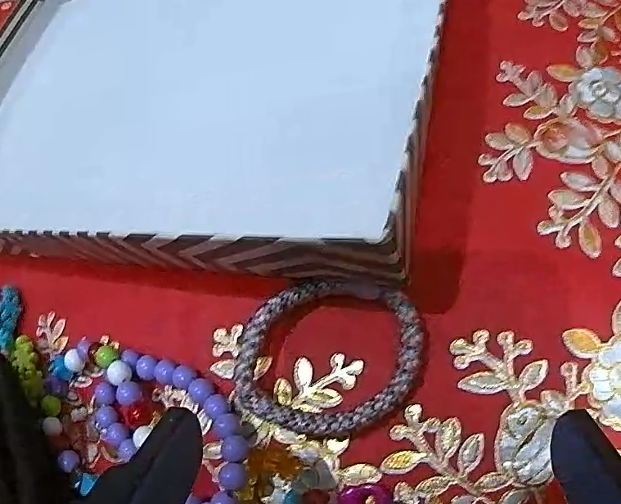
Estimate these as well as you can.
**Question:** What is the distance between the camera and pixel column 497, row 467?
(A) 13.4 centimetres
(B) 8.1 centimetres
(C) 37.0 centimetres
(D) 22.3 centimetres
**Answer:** (A)

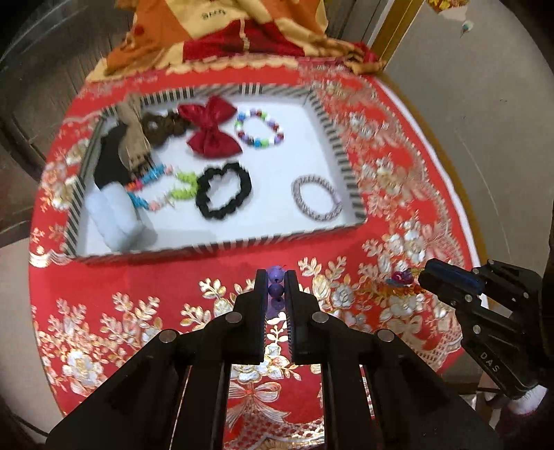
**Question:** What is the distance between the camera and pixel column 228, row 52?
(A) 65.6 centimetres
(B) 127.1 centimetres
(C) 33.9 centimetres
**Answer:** (C)

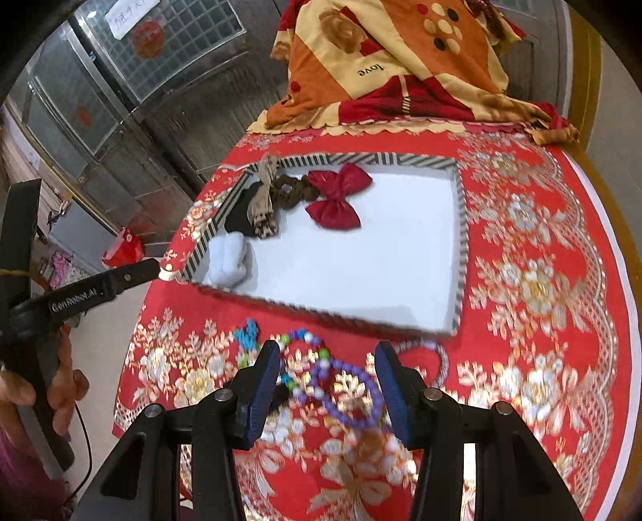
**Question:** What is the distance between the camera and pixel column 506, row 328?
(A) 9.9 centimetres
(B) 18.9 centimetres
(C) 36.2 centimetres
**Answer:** (B)

